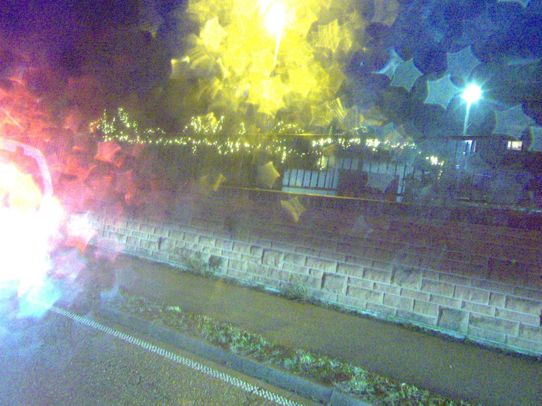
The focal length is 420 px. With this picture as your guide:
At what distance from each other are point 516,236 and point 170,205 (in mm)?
5888

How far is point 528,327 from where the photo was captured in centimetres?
567

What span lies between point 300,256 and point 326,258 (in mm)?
456

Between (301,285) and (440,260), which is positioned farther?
(301,285)

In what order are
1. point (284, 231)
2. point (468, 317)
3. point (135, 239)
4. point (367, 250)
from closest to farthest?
point (468, 317) < point (367, 250) < point (284, 231) < point (135, 239)

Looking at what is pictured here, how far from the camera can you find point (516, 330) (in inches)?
225

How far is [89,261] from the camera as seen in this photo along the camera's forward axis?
9266mm

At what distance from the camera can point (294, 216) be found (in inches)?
286

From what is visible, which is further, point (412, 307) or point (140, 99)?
point (140, 99)

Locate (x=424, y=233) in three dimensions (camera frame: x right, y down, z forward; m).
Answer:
(2.20, 0.43, 6.34)

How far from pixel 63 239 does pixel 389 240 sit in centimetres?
455

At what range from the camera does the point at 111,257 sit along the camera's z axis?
8846 mm

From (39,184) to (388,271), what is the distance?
487 cm

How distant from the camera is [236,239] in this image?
7.67 meters

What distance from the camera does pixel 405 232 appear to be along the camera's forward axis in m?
6.43

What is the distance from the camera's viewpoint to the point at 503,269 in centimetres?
584

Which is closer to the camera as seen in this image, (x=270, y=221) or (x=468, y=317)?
(x=468, y=317)

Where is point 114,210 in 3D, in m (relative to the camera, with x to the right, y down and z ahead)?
(-3.51, 0.17, 9.19)

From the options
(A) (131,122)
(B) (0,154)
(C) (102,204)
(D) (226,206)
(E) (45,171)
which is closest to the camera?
(B) (0,154)

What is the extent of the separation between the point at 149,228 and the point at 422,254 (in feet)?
17.2

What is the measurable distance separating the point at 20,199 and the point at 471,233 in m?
5.60

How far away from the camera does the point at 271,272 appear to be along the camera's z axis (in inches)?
288

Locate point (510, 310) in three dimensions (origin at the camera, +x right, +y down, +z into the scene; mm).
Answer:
(3081, 1349, 5780)
